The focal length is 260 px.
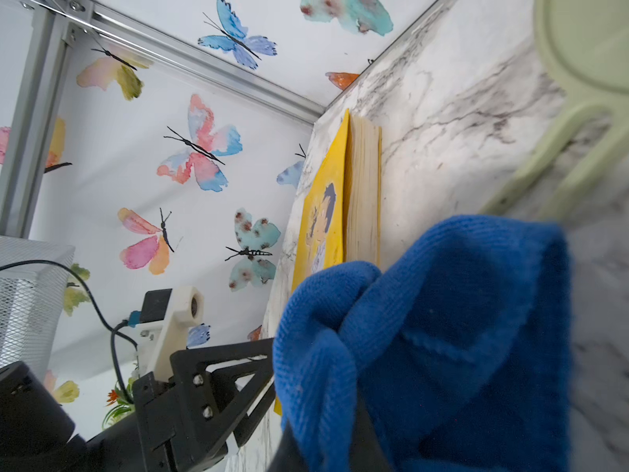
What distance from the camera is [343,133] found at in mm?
196

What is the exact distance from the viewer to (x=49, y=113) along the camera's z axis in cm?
39.5

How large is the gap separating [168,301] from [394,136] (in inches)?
8.09

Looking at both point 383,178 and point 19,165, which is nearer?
point 383,178

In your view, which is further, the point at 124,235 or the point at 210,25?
the point at 124,235

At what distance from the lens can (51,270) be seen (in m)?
0.39

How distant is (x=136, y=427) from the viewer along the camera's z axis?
0.490 feet

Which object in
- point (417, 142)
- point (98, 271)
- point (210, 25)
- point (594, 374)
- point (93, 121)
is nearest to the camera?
point (594, 374)

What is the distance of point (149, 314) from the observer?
21.0 centimetres

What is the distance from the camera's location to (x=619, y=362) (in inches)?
2.44

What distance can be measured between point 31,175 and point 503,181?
0.57 metres

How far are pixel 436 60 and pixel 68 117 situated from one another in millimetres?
537

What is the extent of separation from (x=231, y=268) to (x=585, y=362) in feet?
1.69

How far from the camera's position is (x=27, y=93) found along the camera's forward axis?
14.54 inches

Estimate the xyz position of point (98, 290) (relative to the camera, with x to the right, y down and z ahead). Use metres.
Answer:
(-0.379, 0.088, 0.470)

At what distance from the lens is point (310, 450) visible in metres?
0.06

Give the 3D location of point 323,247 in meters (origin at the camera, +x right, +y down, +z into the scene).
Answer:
(0.007, 0.008, 0.189)

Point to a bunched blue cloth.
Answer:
[451, 327]
